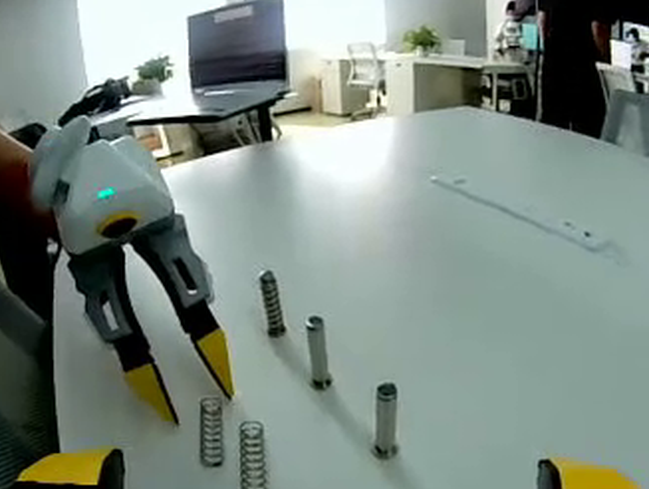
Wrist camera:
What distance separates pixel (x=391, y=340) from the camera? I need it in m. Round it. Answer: 0.3 m
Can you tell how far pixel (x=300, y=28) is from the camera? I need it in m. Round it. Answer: 4.4 m
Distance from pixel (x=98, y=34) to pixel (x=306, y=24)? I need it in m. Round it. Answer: 2.3 m
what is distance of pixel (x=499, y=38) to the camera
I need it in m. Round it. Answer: 4.0 m
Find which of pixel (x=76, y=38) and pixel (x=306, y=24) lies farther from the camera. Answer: pixel (x=306, y=24)
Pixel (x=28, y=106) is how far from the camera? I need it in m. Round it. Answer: 3.2 m
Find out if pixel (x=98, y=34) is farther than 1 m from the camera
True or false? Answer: true
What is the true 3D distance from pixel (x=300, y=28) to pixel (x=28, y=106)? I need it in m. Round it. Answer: 3.1 m
